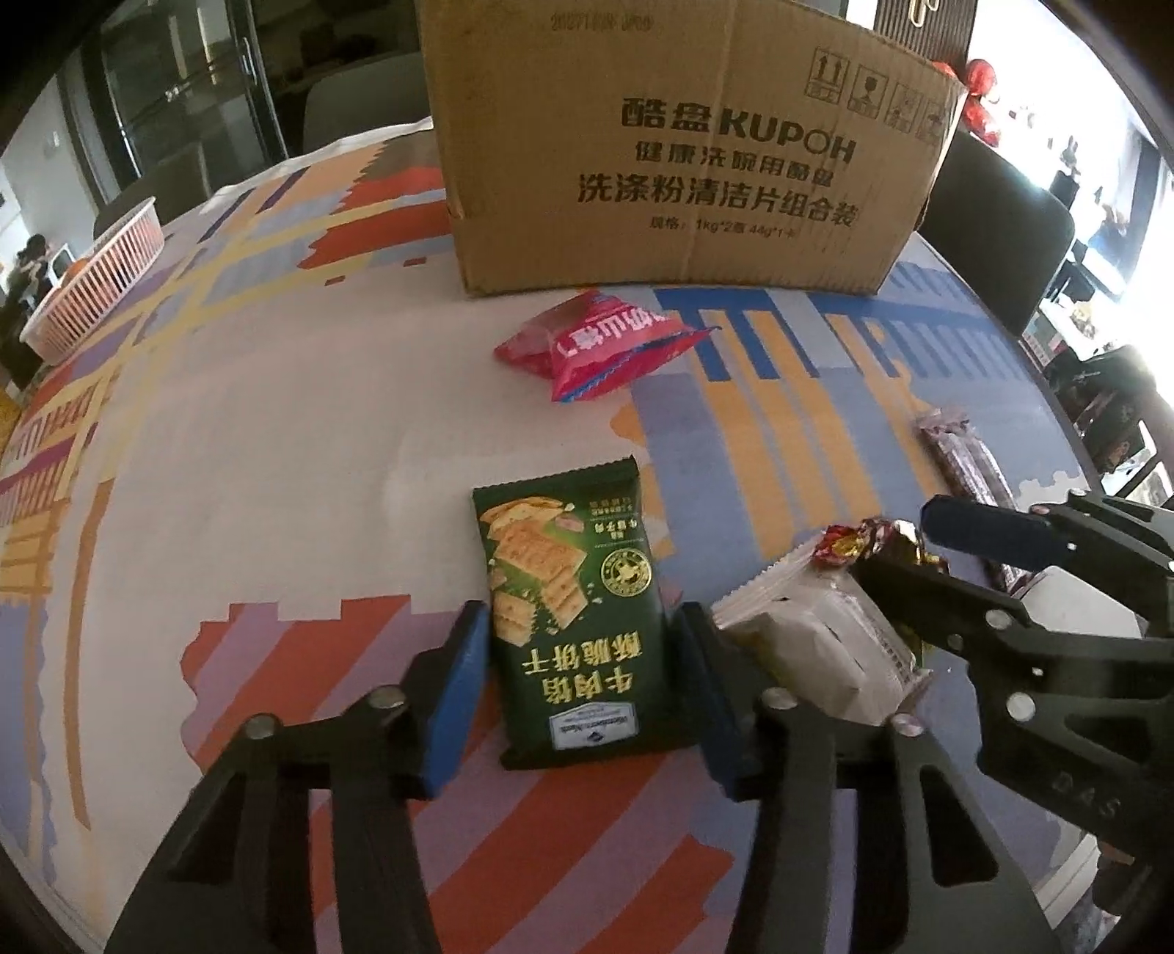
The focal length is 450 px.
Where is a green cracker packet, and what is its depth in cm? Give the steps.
Position in the image: (580, 654)
Opposite edges: (495, 633), (660, 601)
Apparent size = sqrt((660 - 495)**2 + (633 - 601)**2) = 168 px
Real size ~ 4.4 cm
Depth = focal length * real size / apparent size = 450 * 4.4 / 168 = 11.8 cm
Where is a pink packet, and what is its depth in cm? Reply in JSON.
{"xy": [593, 343], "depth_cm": 12.7}
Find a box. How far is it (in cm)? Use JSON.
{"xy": [629, 140], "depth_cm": 12.7}
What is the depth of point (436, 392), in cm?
16.6
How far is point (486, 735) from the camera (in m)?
0.11
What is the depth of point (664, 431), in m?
0.16
